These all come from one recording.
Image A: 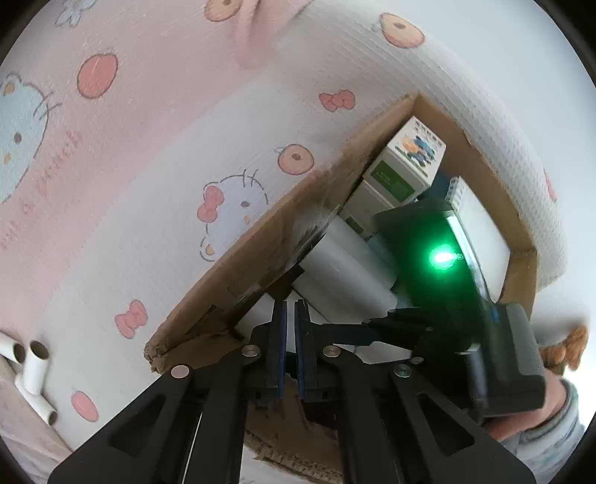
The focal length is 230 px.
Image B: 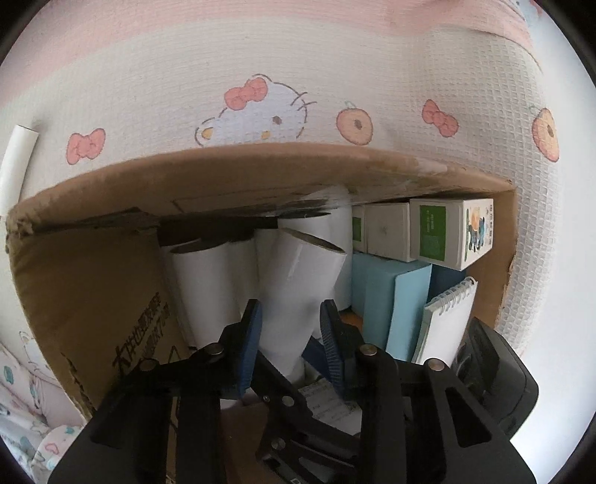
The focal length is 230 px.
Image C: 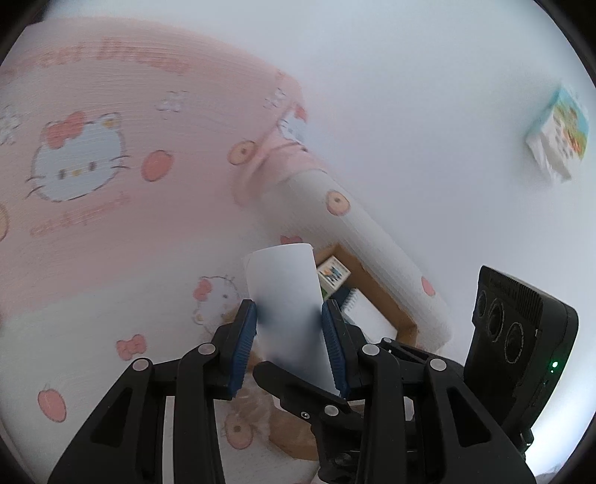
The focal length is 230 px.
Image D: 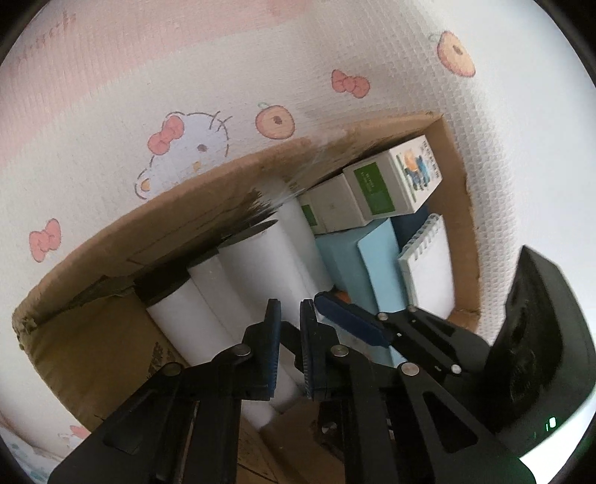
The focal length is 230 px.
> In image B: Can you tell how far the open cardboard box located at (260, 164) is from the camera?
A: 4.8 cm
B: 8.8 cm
A
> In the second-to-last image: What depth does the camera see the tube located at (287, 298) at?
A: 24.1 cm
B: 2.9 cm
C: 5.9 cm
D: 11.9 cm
D
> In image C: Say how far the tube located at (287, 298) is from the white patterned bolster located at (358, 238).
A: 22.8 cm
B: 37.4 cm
B
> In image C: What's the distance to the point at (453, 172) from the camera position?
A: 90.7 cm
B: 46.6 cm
B
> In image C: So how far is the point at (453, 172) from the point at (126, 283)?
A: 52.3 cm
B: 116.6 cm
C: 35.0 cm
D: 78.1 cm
D
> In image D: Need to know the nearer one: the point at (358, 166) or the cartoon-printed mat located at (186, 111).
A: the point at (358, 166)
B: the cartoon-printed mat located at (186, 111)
A
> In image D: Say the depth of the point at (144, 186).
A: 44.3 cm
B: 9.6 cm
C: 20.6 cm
C
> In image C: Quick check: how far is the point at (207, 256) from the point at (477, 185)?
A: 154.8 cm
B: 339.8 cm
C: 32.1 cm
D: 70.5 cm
D
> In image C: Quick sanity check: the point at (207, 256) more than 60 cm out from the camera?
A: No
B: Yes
A
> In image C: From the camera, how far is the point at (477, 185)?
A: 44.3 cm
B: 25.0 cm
A
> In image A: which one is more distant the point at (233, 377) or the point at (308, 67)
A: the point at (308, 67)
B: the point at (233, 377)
A
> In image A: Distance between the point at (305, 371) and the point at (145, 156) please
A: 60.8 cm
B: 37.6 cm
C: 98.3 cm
B
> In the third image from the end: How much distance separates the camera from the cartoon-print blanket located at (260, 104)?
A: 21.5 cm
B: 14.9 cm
A
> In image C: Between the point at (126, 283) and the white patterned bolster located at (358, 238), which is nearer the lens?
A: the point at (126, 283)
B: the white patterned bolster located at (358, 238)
A
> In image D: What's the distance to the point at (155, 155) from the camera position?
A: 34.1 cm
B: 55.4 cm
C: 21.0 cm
C
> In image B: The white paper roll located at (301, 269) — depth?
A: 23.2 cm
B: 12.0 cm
B
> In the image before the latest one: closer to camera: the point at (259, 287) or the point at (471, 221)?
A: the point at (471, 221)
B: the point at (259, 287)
B
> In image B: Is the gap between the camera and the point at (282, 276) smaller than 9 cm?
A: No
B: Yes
A
